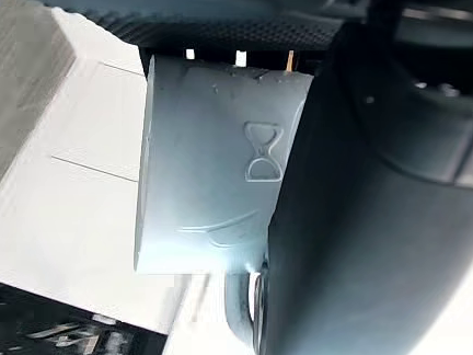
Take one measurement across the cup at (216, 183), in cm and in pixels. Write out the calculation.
True size ~ 5.8 cm
Opposite edges: (206, 270), (231, 66)
Size in pixels = sqrt((231 - 206)**2 + (270 - 66)**2) = 206 px
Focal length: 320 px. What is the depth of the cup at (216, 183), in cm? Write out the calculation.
Depth = focal length * true size / size in pixels = 320 * 5.8 / 206 = 9.0 cm
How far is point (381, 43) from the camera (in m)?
0.045
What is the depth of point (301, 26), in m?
0.063
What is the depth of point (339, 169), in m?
0.050
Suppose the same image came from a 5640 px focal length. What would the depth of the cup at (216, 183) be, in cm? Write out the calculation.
Depth = focal length * true size / size in pixels = 5640 * 5.8 / 206 = 158.8 cm
